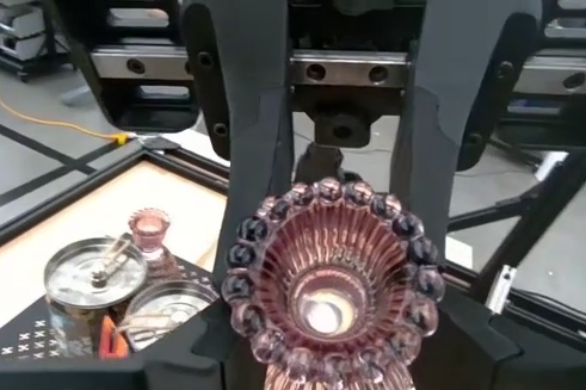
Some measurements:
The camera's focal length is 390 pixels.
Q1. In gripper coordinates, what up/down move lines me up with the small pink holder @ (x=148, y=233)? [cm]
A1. You'd move 7.3 cm down.

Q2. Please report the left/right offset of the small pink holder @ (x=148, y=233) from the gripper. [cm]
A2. I'd say 14.5 cm left.

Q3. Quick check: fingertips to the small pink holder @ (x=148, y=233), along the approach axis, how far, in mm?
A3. About 219 mm.

